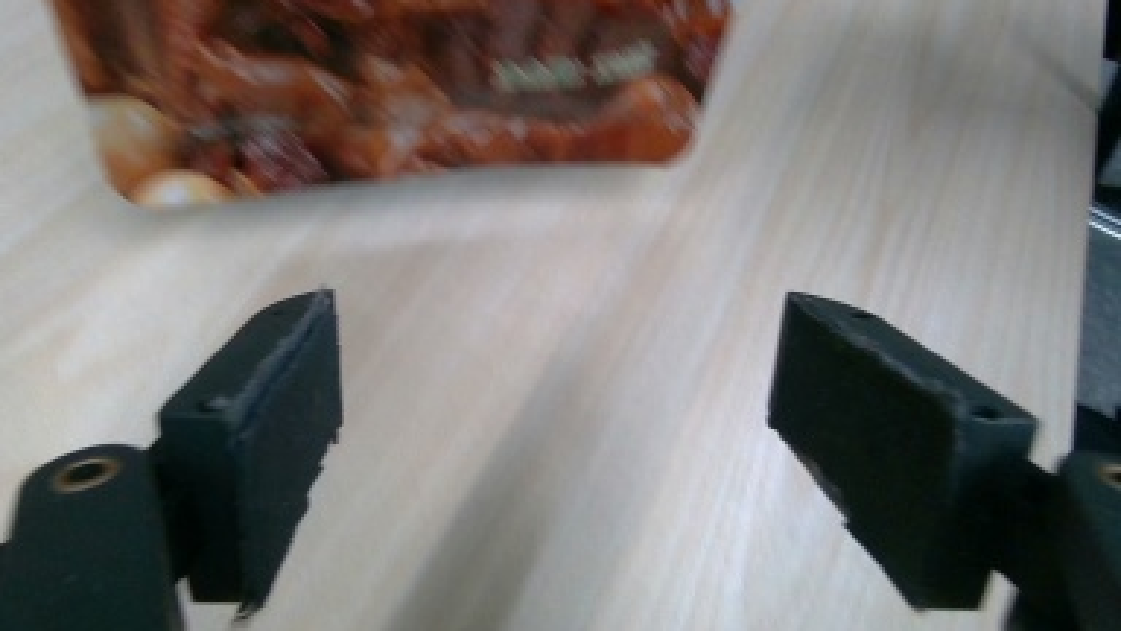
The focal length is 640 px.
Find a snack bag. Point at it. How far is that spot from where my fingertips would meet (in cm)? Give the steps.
Where the fingertips would meet: at (556, 334), depth ~ 11.4 cm
Snack bag: at (383, 65), depth ~ 16.1 cm
Forward = object depth - fingertip depth = 16.1 - 11.4 = 4.7 cm
Right of the fingertips ~ -4.0 cm
Down from the fingertips ~ -6.5 cm
Straight-line distance = sqrt(forward**2 + right**2 + down**2) = sqrt(4.7**2 + (-4.0)**2 + (-6.5)**2) = 9.0 cm
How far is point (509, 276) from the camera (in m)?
0.191
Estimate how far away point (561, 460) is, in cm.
16.5
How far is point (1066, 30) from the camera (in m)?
0.283
